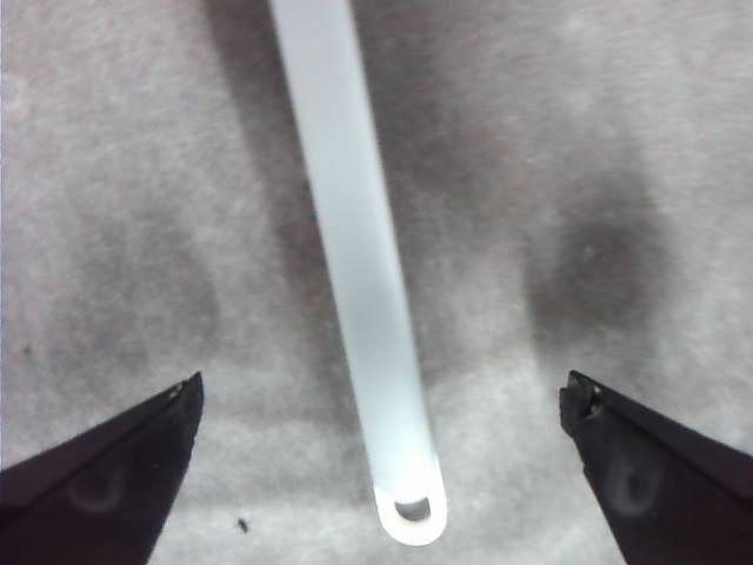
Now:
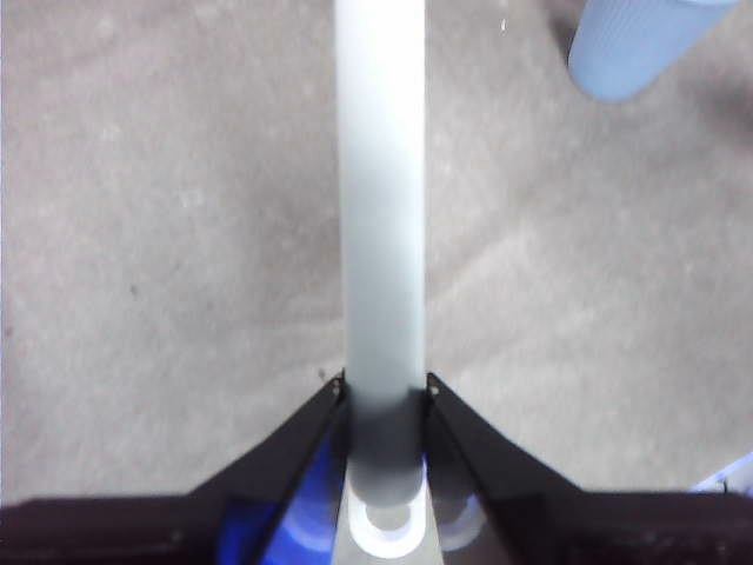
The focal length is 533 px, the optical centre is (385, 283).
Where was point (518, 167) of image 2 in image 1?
[736, 127]
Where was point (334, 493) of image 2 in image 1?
on the gripper
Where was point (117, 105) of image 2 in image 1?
out of view
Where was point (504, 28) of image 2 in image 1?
out of view
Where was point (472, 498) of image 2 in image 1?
on the gripper
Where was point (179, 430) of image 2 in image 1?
out of view
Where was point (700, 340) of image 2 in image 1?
out of view
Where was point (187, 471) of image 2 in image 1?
out of view
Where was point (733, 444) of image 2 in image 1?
out of view
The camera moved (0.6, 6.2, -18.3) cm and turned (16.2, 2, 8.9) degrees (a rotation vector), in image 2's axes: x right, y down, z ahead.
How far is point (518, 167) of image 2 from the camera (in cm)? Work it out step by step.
Match in image 1: (736, 127)
Lens distortion: small
With the camera's turn undone = (736, 127) rotated by (-16.2, -2, -8.9) degrees = (678, 236)
Disparity in x = 678 - 518 = 160 px
Pixels from centre = 678 - 385 = 293 px
Depth = (focal length * move right - pixels from centre * move ahead) / disparity = (533 * 0.6 - 293 * (-18.3)) / 160 = (319.8 - (-5361.9)) / 160 = 5681.7 / 160 = 35.5 cm
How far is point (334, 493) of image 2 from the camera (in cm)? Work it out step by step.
Match in image 1: it moves with the camera, so can't triangulate
Depth: about 11.2 cm
